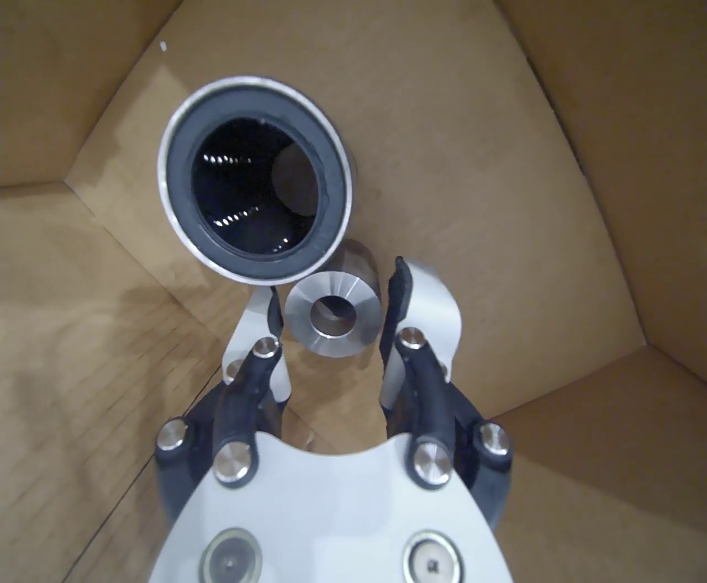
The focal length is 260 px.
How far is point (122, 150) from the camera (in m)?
0.13
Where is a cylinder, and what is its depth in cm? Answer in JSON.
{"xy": [256, 175], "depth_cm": 10.7}
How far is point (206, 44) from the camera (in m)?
0.11
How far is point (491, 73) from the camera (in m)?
0.10
